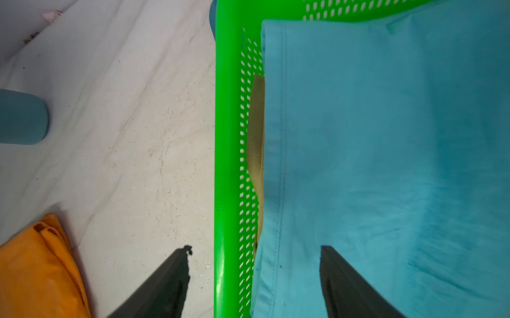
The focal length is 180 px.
For alignment with the teal cloth at <386, 160>, how should the TCP move sideways and vertically in the tool frame, in cm?
right by 9.9 centimetres and up by 2.7 centimetres
How far must you still advance to be level with the teal cloth at <386, 160>, in cm?
approx. 5.5 centimetres
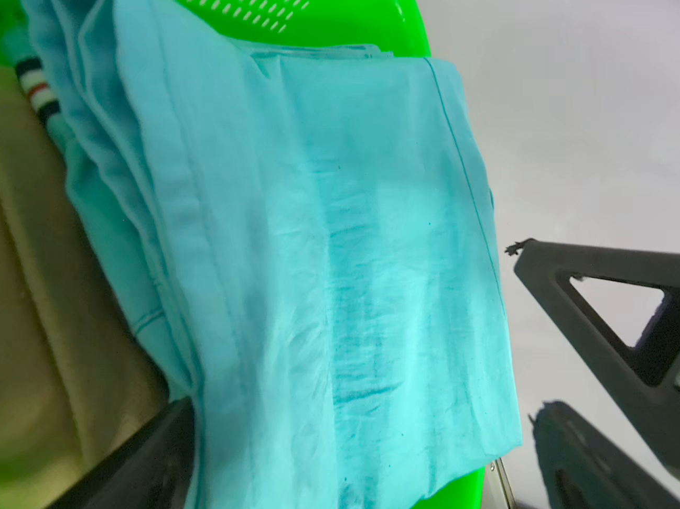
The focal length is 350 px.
For alignment with the teal cloth at <284, 198>, how should the TCP move sideways and vertically in the tool frame, in cm?
left by 3.7 centimetres and up by 3.1 centimetres
How far must you still advance to be level with the teal cloth at <284, 198>, in cm?
approx. 7.0 centimetres
